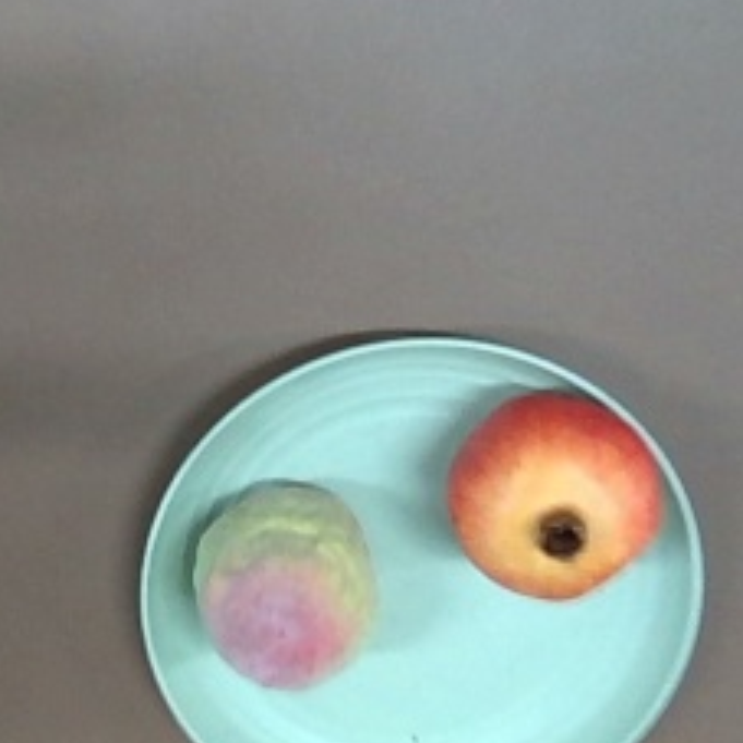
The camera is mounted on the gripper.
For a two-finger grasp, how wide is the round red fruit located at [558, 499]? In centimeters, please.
7.3 cm
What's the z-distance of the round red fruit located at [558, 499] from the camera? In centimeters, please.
44.1 cm
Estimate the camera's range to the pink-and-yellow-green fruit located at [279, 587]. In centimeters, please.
47.7 cm
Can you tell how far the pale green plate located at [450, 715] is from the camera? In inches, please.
22.0 in
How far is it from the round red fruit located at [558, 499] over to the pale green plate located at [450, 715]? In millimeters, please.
155 mm
